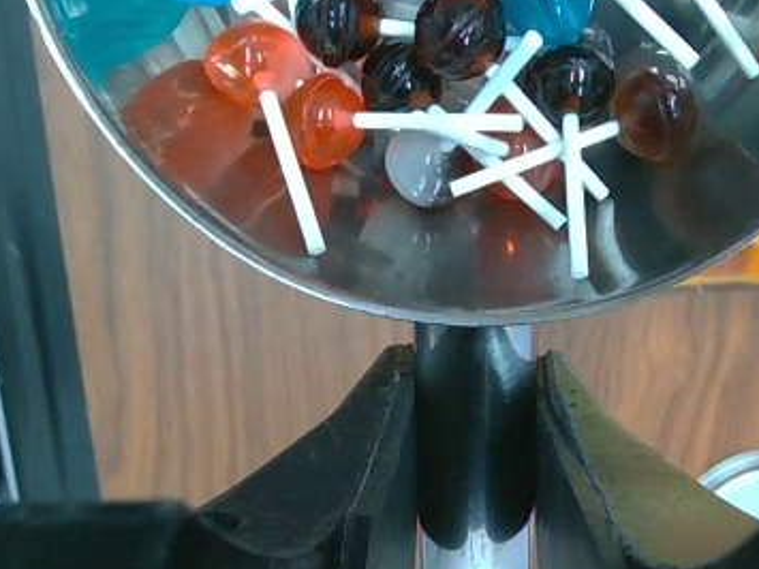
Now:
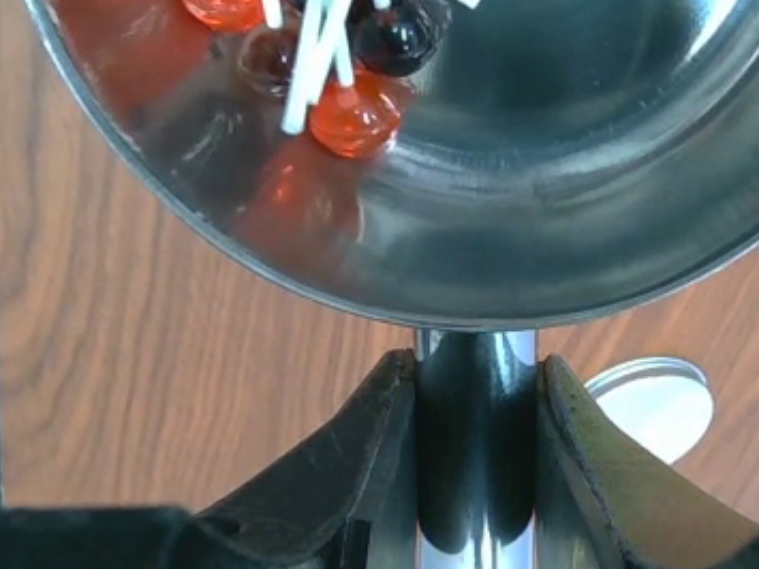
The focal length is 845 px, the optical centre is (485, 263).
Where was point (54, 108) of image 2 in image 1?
[127, 282]
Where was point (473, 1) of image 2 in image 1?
hidden
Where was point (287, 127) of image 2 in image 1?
hidden
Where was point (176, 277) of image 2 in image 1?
[256, 426]
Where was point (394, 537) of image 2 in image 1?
on the gripper
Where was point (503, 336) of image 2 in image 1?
moved
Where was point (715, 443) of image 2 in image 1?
out of view
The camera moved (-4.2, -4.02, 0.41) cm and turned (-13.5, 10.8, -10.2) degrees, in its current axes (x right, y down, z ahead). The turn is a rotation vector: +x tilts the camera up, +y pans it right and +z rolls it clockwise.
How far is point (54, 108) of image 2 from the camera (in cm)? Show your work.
Same point in image 1: (127, 282)
Lens distortion: small
With the camera's turn undone = (127, 282) rotated by (13.5, -10.8, 10.2) degrees = (-75, -18)
Parallax in x = -75 - 54 = -129 px
Pixels from centre = -75 - 485 = -560 px
Depth = (focal length × move right - pixels from centre × move ahead) / parallax = (845 × (-4.2) - (-560) × 0.41) / (-129) = (-3549 - (-229.6)) / (-129) = -3319.4 / (-129) = 25.7 cm
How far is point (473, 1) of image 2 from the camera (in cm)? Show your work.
Same point in image 1: hidden, so can't triangulate
Estimated depth ≈ 12.8 cm
